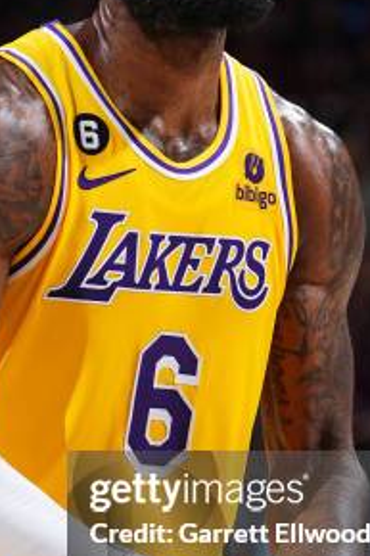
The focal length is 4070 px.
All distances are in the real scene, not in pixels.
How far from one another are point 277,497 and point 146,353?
0.78 m

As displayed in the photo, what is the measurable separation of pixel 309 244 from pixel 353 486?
0.55 meters

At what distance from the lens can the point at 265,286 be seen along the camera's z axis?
855cm

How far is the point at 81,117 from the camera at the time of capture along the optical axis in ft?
27.1

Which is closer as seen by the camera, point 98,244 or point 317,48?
point 98,244

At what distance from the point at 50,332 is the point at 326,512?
79cm

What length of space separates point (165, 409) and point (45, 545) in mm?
832

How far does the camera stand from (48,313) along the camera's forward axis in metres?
8.08

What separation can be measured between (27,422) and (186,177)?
0.64 metres

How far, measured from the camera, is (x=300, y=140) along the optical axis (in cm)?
895

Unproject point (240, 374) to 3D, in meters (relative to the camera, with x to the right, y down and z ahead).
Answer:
(0.12, 0.20, 8.48)

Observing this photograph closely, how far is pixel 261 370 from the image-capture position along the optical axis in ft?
28.4

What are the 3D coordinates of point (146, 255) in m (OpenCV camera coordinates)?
(-0.08, -0.04, 8.20)

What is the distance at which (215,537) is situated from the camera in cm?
850

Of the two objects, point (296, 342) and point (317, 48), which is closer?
point (296, 342)

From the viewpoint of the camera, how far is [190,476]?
8411mm

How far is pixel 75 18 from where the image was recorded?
101ft

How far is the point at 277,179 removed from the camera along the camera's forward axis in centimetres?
872

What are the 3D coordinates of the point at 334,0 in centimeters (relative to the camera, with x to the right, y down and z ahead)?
(109, -202, 2967)

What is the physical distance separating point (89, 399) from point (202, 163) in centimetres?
63
